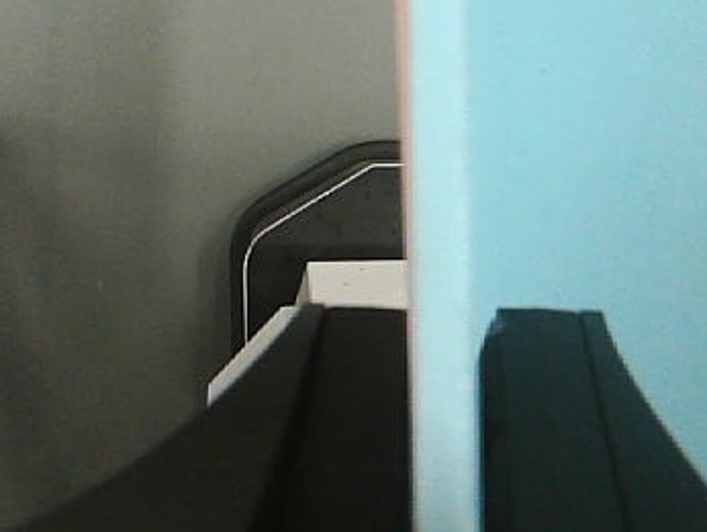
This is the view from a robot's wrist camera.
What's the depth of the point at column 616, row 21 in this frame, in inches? 8.0 inches
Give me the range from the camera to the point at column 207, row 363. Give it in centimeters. 115.6 centimeters
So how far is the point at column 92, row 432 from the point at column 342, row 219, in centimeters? 37.9 centimeters
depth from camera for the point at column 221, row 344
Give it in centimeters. 115.8 centimeters
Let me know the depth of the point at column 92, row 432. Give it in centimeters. 119.3 centimeters
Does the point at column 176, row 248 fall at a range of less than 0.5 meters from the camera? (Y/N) N
